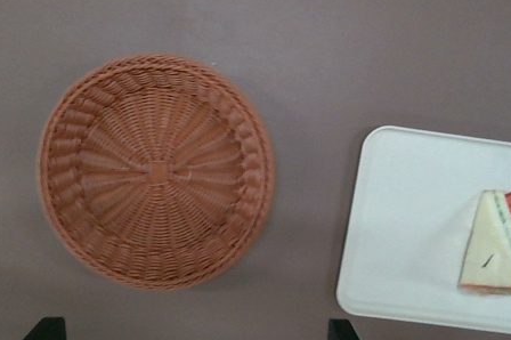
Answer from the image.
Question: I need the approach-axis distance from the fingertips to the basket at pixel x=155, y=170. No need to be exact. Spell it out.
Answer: forty-three centimetres

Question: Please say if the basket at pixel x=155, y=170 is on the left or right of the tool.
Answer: left

